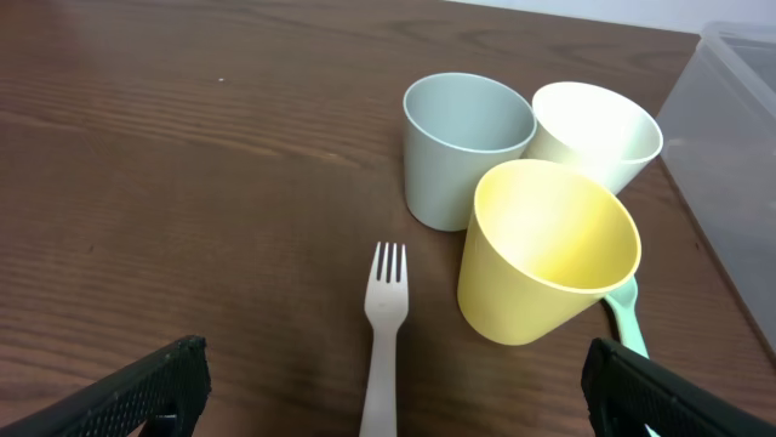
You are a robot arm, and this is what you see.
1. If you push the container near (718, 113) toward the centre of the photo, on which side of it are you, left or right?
right
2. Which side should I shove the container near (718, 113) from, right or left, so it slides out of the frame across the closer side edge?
left
